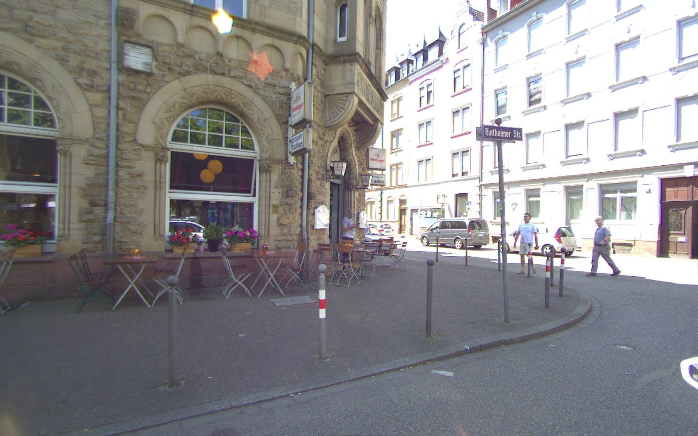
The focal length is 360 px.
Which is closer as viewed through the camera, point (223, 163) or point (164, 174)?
point (164, 174)

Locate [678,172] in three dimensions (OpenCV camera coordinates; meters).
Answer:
(15.41, -2.16, 16.85)

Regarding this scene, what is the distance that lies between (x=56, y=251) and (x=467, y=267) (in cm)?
1049

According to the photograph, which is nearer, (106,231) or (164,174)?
(106,231)

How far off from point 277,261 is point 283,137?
2.61m

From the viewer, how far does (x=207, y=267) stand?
281 inches

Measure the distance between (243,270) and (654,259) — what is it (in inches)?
664

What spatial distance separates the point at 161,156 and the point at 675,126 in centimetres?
2191

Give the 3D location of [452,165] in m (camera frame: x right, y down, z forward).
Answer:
(8.34, -4.37, 29.72)

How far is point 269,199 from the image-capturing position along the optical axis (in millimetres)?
7740

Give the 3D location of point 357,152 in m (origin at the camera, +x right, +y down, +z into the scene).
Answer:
(0.18, -2.15, 11.81)

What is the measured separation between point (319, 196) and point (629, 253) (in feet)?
56.6

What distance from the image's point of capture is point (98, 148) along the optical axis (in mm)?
6266

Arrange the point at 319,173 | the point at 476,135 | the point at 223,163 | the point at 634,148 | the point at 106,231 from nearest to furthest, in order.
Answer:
the point at 476,135, the point at 106,231, the point at 319,173, the point at 223,163, the point at 634,148

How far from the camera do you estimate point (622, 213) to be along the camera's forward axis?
19.4 meters

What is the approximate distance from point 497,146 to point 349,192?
252 inches

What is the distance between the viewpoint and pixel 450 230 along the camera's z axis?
23.0 metres

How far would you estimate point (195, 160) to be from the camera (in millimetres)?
11801

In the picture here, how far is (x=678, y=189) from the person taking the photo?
17025 millimetres

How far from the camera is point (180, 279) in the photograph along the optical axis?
693 centimetres

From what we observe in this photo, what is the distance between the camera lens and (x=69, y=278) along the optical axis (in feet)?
20.0

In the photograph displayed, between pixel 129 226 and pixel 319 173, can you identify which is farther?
pixel 319 173

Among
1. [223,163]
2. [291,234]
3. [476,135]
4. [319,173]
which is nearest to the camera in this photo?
[476,135]
